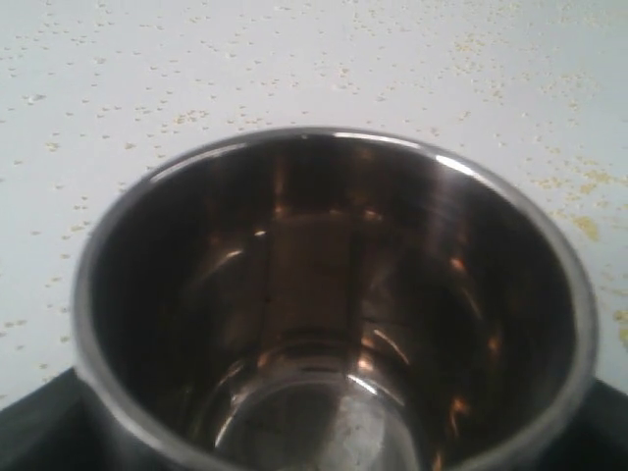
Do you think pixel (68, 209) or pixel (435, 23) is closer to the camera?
Pixel (68, 209).

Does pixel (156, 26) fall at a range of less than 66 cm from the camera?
Yes.

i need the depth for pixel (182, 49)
25.7 cm.

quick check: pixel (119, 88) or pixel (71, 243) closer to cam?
Pixel (71, 243).

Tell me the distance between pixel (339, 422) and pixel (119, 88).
18.2 cm.

